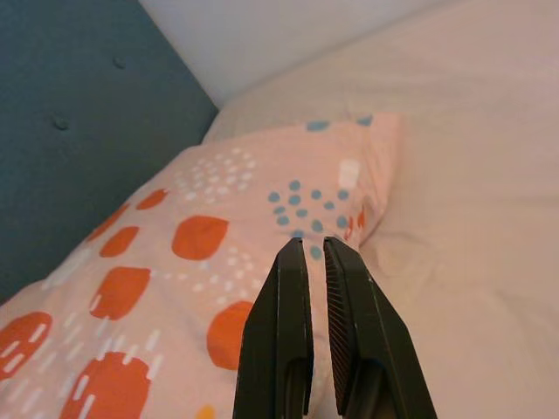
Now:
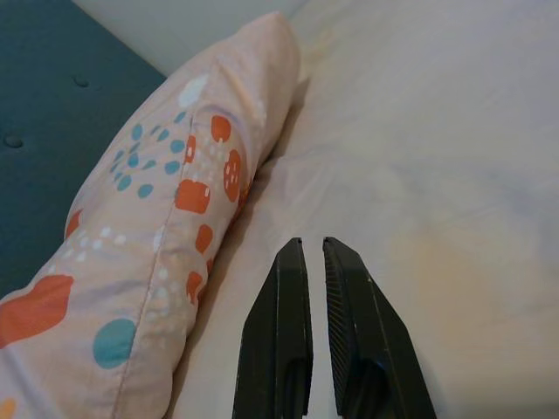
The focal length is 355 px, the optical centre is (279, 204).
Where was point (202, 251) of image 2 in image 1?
hidden
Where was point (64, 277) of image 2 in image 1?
hidden
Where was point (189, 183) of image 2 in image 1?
hidden
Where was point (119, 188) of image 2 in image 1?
hidden
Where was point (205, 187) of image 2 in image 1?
hidden
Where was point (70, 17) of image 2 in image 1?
out of view
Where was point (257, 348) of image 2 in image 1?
on the gripper
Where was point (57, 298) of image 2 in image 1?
hidden
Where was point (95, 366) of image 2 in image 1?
hidden
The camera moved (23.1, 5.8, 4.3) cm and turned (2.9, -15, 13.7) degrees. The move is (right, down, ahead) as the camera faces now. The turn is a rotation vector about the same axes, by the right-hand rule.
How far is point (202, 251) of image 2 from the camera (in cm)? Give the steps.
Match in image 1: hidden, so can't triangulate
Depth by eye ≈ 27.1 cm
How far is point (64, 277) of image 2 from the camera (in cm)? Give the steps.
Match in image 1: hidden, so can't triangulate
Depth by eye ≈ 22.9 cm
